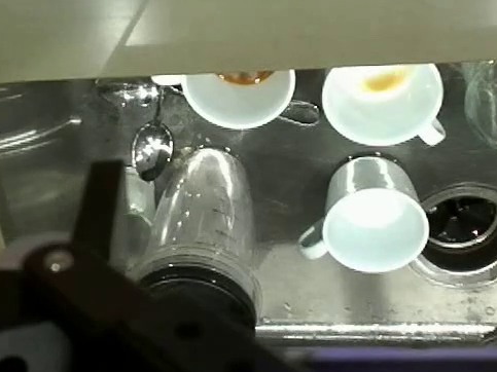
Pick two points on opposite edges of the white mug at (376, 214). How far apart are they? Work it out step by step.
Physical size: about 9.8 cm
Edges: (349, 267), (401, 169)
Size in pixels = sqrt((401 - 349)^2 + (267 - 169)^2) = 111 px
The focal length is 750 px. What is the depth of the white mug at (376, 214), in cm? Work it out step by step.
Depth = focal length * physical size / size in pixels = 750 * 9.8 / 111 = 66.2 cm
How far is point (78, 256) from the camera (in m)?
0.118
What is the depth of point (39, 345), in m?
0.113
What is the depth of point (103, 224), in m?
0.130
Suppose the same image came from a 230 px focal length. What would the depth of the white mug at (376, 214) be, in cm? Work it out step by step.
Depth = focal length * physical size / size in pixels = 230 * 9.8 / 111 = 20.3 cm
